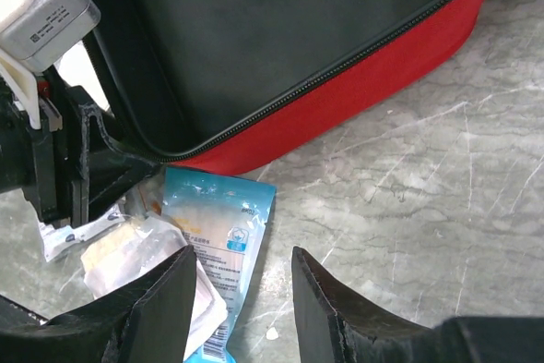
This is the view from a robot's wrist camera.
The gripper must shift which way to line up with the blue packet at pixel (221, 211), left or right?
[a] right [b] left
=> [b] left
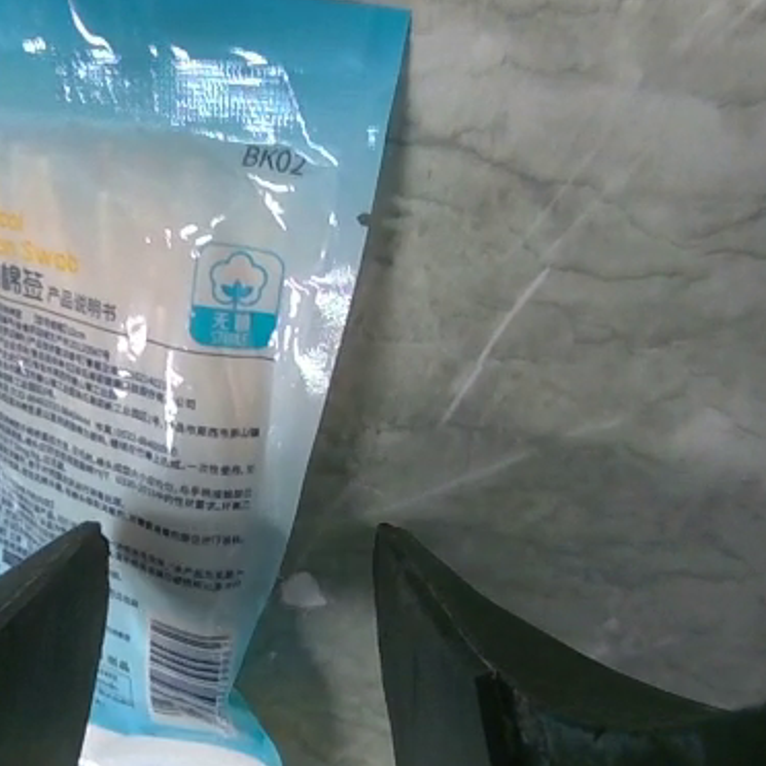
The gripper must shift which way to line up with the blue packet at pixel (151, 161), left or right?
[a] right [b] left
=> [b] left
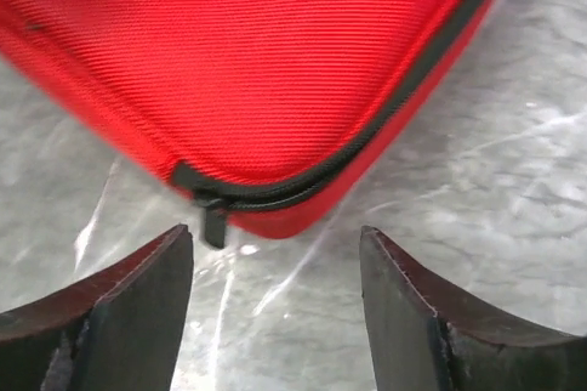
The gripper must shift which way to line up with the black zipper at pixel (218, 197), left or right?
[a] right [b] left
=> [b] left
